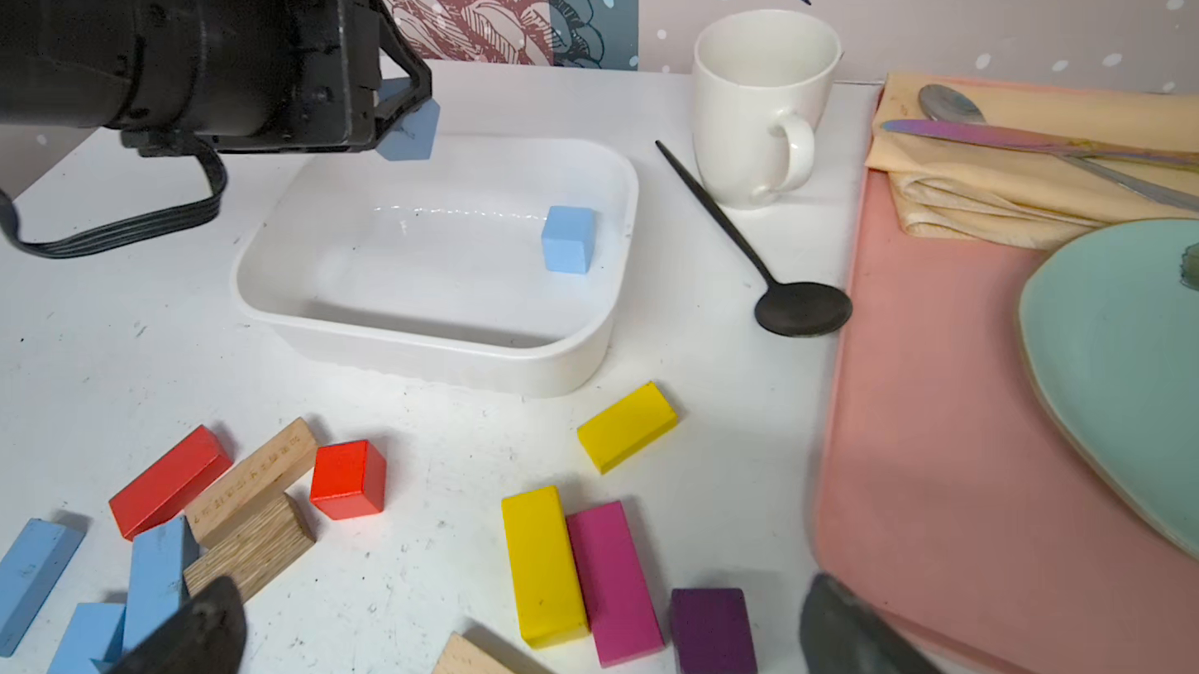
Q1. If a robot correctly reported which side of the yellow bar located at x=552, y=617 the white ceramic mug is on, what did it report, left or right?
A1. Right.

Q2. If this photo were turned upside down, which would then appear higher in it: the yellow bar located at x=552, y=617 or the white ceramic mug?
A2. The yellow bar.

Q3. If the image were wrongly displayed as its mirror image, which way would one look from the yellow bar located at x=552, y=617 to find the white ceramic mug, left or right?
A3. Left.

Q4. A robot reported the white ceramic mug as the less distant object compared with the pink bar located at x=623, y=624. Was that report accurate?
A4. No.

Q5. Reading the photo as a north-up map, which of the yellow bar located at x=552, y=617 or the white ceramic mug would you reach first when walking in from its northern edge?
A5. The white ceramic mug.

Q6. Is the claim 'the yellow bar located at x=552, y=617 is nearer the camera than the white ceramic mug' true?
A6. Yes.

